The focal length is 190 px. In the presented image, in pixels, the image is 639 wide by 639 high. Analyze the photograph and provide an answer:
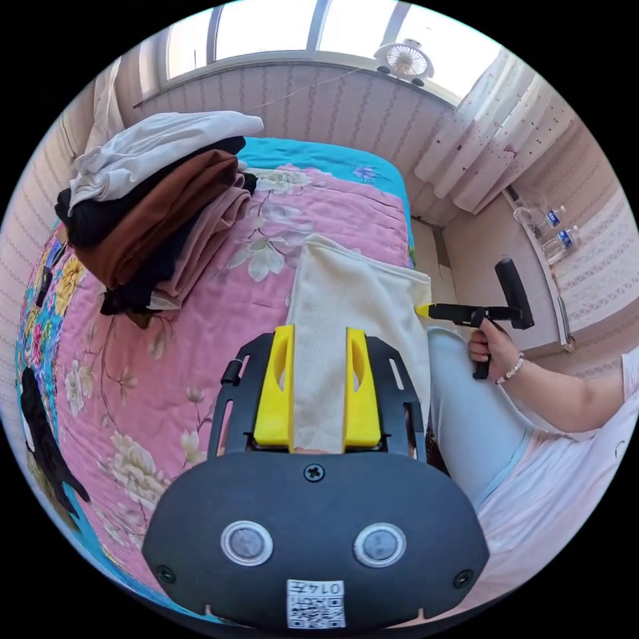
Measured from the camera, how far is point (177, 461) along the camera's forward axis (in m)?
0.17

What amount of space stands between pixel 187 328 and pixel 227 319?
0.222 feet

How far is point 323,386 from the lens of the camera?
0.758 ft

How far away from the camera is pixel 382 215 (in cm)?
35.4

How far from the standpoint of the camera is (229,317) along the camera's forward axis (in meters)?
0.25

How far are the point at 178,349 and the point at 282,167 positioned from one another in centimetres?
46.7

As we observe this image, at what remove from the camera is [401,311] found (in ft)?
0.93

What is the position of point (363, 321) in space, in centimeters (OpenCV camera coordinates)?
(6.0, -0.6, 27.0)

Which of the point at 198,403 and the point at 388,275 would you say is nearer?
the point at 198,403

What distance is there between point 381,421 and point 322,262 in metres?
0.26

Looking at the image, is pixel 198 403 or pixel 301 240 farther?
pixel 301 240

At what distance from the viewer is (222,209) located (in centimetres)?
22.6

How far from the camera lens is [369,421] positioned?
2.62 inches

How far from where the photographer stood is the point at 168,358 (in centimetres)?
22.2

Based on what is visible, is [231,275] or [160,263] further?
[231,275]

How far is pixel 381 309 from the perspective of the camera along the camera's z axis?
0.898 feet

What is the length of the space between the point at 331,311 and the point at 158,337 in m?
0.28

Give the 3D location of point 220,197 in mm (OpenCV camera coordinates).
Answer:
(-158, -199, 224)

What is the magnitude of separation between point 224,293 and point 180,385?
0.497 feet

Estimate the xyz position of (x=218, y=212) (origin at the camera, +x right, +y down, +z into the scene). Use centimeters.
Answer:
(-15.4, -16.8, 22.3)
